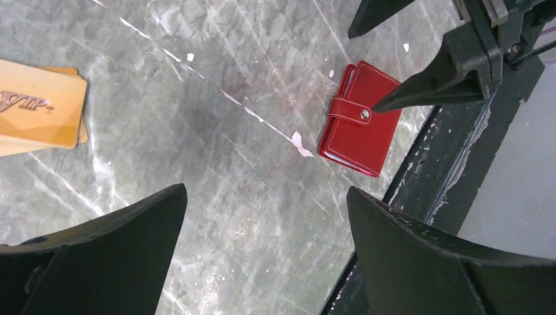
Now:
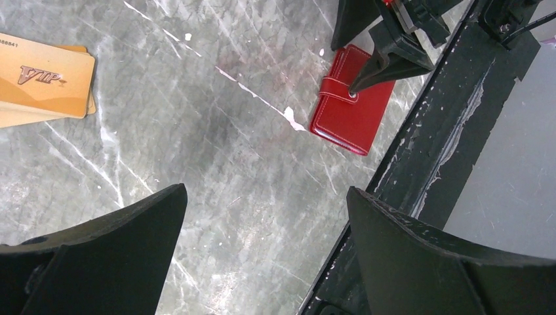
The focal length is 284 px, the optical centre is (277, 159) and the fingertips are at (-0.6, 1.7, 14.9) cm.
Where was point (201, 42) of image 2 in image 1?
[205, 63]
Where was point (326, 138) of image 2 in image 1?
[336, 161]
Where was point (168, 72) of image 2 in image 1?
[169, 96]
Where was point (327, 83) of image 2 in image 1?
[337, 104]
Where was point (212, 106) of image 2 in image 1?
[216, 132]
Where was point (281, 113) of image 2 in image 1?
[289, 138]
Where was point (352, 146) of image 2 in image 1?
[362, 167]
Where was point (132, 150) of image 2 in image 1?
[129, 182]
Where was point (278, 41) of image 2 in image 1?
[286, 61]
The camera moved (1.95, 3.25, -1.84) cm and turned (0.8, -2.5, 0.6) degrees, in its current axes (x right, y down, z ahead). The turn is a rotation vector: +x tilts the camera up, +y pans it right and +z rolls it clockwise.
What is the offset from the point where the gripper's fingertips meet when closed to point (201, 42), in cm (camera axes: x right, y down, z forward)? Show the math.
In image 1: (205, 63)
Lens distortion: small
With the camera's turn undone = (205, 63) rotated by (-0.8, 2.5, -0.6) degrees = (217, 69)
Shift in y = 69 - 42 = 27 px
Pixels from centre = 69 - 159 = -90 px
Depth = (focal length * move down - pixels from centre * move ahead) / shift = (284 * 3.25 - (-90) * (-1.84)) / 27 = (923 - 165.6) / 27 = 757.4 / 27 = 28.1 cm
Right of the camera = (x - centre x) * depth / focal length = (201 - 277) * 28.1 / 284 = -7.5 cm
Down from the camera = (y - centre y) * depth / focal length = (42 - 159) * 28.1 / 284 = -11.6 cm
Offset = (right, down, depth) - fingertips = (-7.5, -11.6, 28.1) - (-0.6, 1.7, 14.9) = (-6.9, -13.3, 13.2) cm
Is that point where the fingertips would close? no
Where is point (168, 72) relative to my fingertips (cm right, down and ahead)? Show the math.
In image 1: (169, 96)
Lens distortion: small
With the camera's turn undone = (169, 96) rotated by (-0.8, 2.5, -0.6) degrees = (183, 102)
Shift in y = 102 - 72 = 30 px
Pixels from centre = 102 - 159 = -57 px
Depth = (focal length * move down - pixels from centre * move ahead) / shift = (284 * 3.25 - (-57) * (-1.84)) / 30 = (923 - 104.88) / 30 = 818.12 / 30 = 27.3 cm
Right of the camera = (x - centre x) * depth / focal length = (168 - 277) * 27.3 / 284 = -10.5 cm
Down from the camera = (y - centre y) * depth / focal length = (72 - 159) * 27.3 / 284 = -8.4 cm
Offset = (right, down, depth) - fingertips = (-10.5, -8.4, 27.3) - (-0.6, 1.7, 14.9) = (-9.9, -10.1, 12.4) cm
Is that point where the fingertips would close? no
